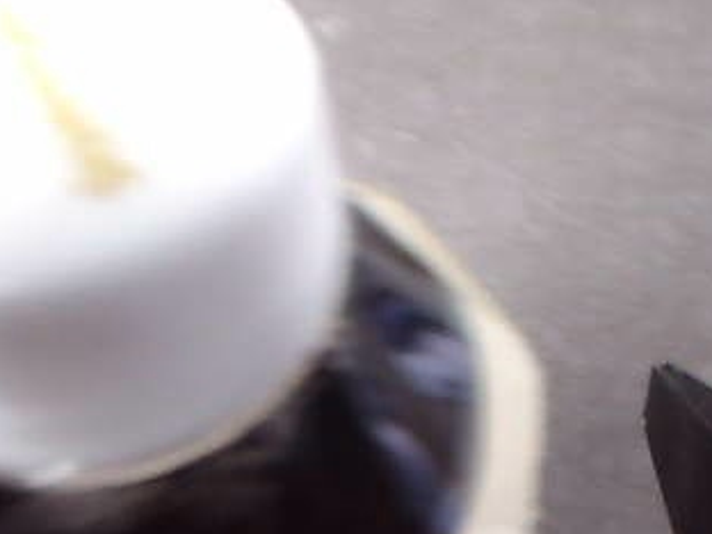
Prompt: Which is the more faraway one, the point at 204,201 or the point at 610,135?
Response: the point at 610,135

Prompt: Now find how far the point at 274,325 is from the point at 498,434.
Response: 21 mm

Prompt: What's the depth of the point at 274,325 in this frame?
Response: 78 mm

Prompt: Let me know the depth of the point at 450,439.
Response: 84 mm

Prompt: Please tell me the depth of the point at 491,124 as seen from the camera.
Response: 329 mm

Prompt: How far is the point at 67,108 from where the picture was taken?
Response: 70 mm

